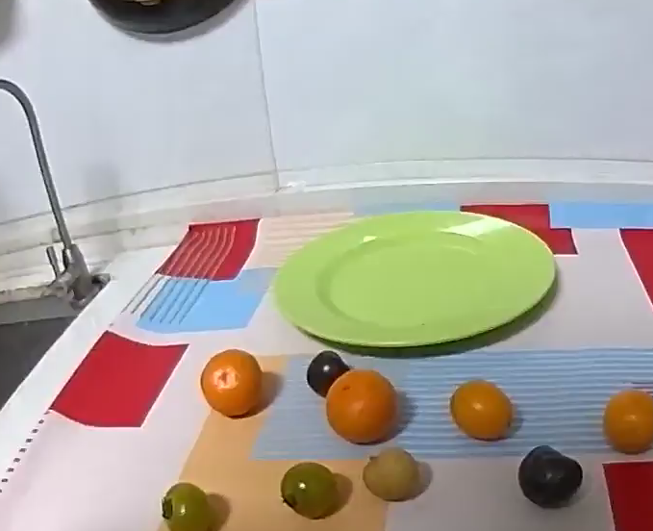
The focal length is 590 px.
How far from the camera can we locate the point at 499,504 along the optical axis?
259 mm

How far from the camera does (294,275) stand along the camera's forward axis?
47.9 centimetres

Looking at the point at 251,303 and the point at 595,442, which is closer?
the point at 595,442

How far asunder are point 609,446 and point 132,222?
55.2 centimetres

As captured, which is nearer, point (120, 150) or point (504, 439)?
point (504, 439)

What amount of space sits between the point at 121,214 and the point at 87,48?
0.193 meters

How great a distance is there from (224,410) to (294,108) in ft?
1.073

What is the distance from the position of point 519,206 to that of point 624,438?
0.315 m

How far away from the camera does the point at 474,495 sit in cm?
26.7

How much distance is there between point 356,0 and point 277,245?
0.242 meters

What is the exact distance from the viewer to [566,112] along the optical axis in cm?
51.0

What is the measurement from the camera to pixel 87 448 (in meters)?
0.360

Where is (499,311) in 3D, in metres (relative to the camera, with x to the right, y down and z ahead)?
(0.117, 0.030, 0.388)

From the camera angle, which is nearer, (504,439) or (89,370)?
(504,439)

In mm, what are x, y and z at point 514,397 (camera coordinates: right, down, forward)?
(109, 76, 326)

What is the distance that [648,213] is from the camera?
501 millimetres

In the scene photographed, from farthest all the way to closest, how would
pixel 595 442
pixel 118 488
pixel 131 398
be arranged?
pixel 131 398, pixel 118 488, pixel 595 442

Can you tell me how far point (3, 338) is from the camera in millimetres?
596

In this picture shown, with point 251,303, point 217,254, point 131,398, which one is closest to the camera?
point 131,398

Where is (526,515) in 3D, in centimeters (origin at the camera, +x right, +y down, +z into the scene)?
(9.2, 11.7, 24.9)

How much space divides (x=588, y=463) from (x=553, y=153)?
34.6cm

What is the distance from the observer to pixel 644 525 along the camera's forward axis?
0.742 ft

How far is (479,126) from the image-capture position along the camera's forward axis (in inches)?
21.21
